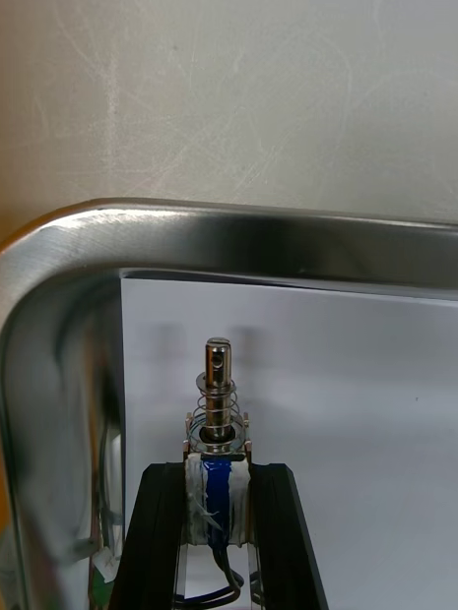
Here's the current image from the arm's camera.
> What's the as-the-crow-flies distance from the metal tray located at (289,233) to the bare desk located at (270,87)?
(a) 28.6 cm
(b) 8.1 cm
(c) 15.2 cm
(d) 4.3 cm
(d)
> distance camera pixel (341,29)
(a) 8.3 cm
(b) 4.9 cm
(a)
> For this image, determine the depth of the bare desk located at (270,87).
(a) 8.7 cm
(b) 5.2 cm
(a)
> 3 cm: is pixel (349,54) farther than that from the camera?
(a) Yes
(b) No
(a)
